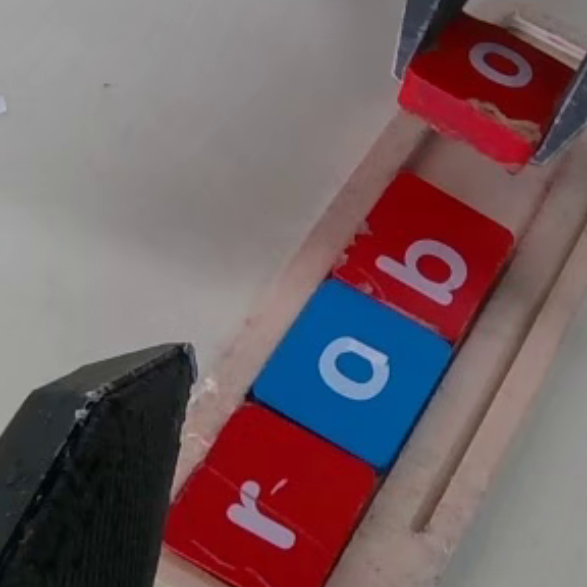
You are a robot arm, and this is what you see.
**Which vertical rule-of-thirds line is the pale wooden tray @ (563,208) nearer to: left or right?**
right

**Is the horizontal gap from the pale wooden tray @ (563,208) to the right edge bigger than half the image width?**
no

